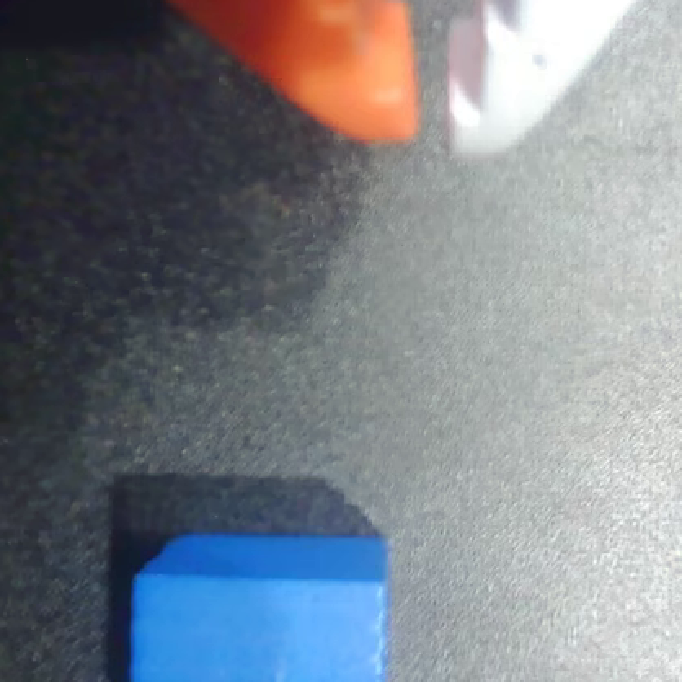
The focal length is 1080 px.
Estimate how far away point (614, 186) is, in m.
0.178
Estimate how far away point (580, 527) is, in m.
0.175
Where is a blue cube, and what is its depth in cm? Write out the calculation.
Location: (229, 607)
Edge pixels: (132, 608), (385, 608)
Span in the image = 385 - 132 = 253 px
Real span ≈ 3.6 cm
Depth = focal length × real span / span in the image = 1080 × 3.6 / 253 = 15.4 cm
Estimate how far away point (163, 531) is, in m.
0.169
